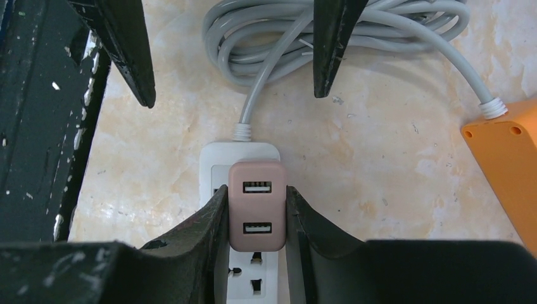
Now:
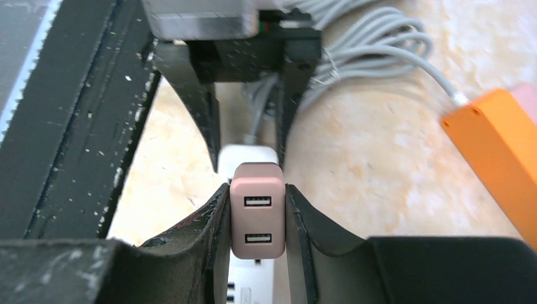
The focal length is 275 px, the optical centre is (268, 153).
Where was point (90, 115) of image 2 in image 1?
[4, 142]
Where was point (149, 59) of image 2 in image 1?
[85, 56]
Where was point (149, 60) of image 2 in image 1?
[84, 58]
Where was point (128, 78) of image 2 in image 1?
[55, 85]
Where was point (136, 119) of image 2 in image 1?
[75, 147]
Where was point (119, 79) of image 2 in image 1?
[41, 87]
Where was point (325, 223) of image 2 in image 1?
on the gripper
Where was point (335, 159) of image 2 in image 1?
[343, 194]
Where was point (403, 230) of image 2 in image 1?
hidden
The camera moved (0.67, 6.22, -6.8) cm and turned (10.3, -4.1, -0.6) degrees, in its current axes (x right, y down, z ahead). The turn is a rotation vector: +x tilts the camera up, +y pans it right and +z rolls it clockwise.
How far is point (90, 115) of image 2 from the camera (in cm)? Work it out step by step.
In image 1: (4, 142)
Lens distortion: small
With the camera's turn undone = (4, 142) rotated by (-10.3, 4.1, 0.6) degrees = (37, 188)
Parallax in y = 188 - 115 = 73 px
Pixels from centre = 188 - 153 = 35 px
Depth = (focal length · move down - pixels from centre · move ahead) / parallax = (275 · 6.22 - 35 · (-6.8)) / 73 = (1710.5 - (-238)) / 73 = 1948.5 / 73 = 26.7 cm
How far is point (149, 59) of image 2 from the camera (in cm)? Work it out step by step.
In image 1: (85, 56)
Lens distortion: small
With the camera's turn undone = (85, 56) rotated by (-10.3, 4.1, 0.6) degrees = (120, 110)
Parallax in y = 110 - 59 = 51 px
Pixels from centre = 110 - 153 = -43 px
Depth = (focal length · move down - pixels from centre · move ahead) / parallax = (275 · 6.22 - (-43) · (-6.8)) / 51 = (1710.5 - 292.4) / 51 = 1418.1 / 51 = 27.8 cm
